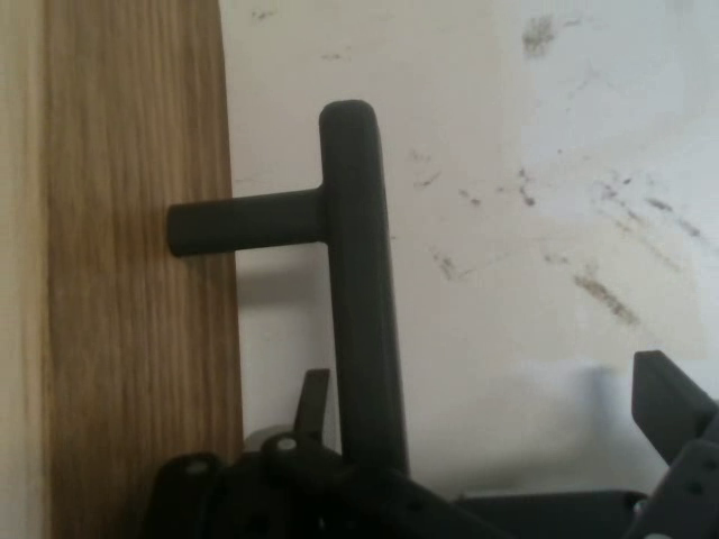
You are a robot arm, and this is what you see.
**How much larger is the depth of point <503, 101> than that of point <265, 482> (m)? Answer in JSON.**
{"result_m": 0.115}

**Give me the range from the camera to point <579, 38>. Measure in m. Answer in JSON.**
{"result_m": 0.235}

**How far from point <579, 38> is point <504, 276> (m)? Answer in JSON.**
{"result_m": 0.086}

